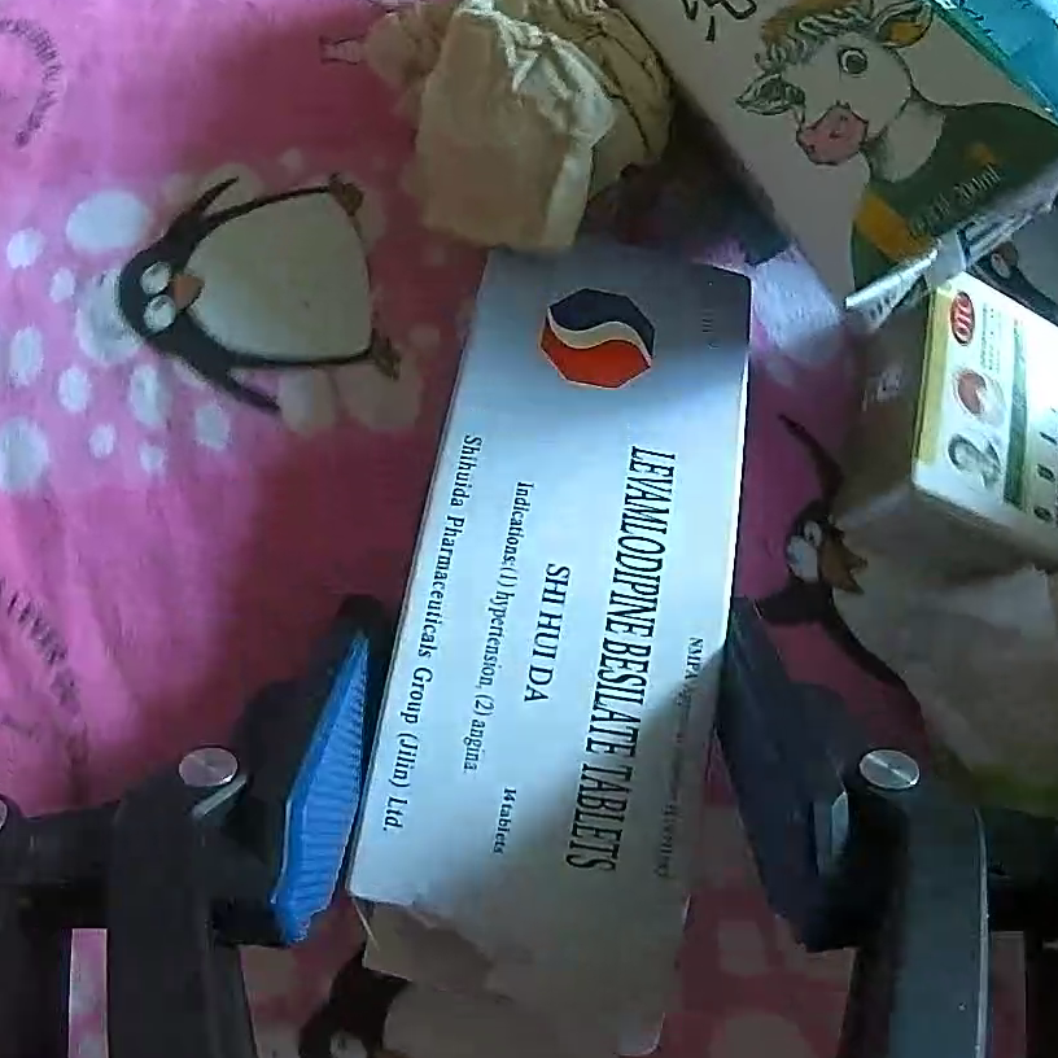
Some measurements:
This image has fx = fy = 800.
**How wide is the small box at (x=532, y=801) where the fingers would close on it?
A: 2.3cm
B: 4.4cm**
B

